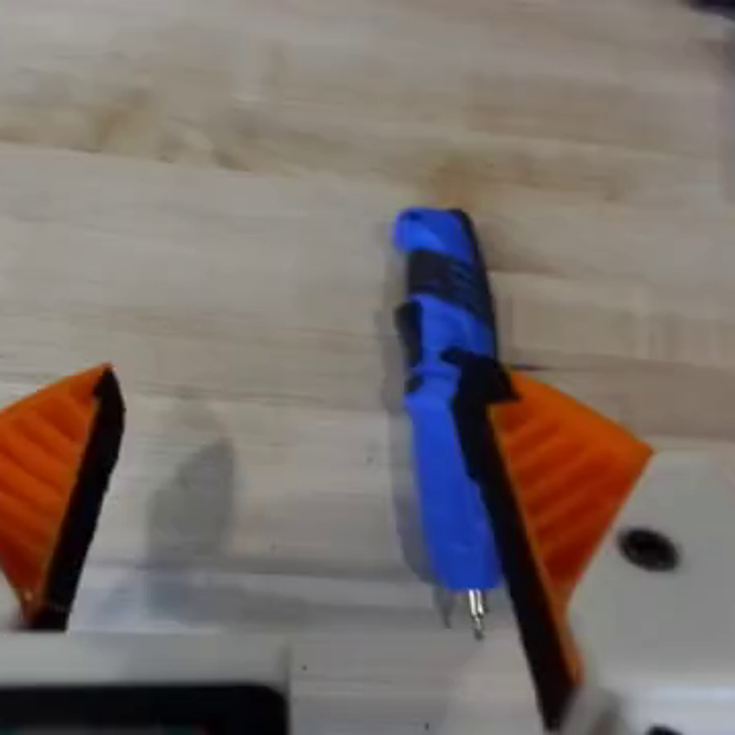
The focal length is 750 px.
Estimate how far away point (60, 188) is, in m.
0.43
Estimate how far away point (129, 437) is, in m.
0.40
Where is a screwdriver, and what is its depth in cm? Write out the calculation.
Position in the image: (444, 315)
Endpoints: (434, 208), (480, 637)
Apparent span = sqrt((480 - 434)^2 + (637 - 208)^2) = 431 px
Physical span: about 23.2 cm
Distance from the camera = focal length * physical span / apparent span = 750 * 23.2 / 431 = 40.4 cm
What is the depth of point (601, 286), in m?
0.46
